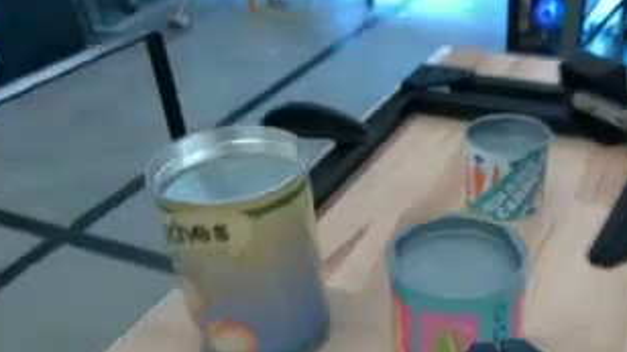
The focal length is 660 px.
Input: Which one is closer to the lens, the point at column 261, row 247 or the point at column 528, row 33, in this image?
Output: The point at column 261, row 247
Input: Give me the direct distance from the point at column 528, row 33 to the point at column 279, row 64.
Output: 1.10 m
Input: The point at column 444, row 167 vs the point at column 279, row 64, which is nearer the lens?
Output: The point at column 444, row 167
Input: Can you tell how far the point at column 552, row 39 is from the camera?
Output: 2.46 m
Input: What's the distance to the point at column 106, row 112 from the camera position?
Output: 2.83 m
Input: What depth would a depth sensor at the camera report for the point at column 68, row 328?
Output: 1.68 m
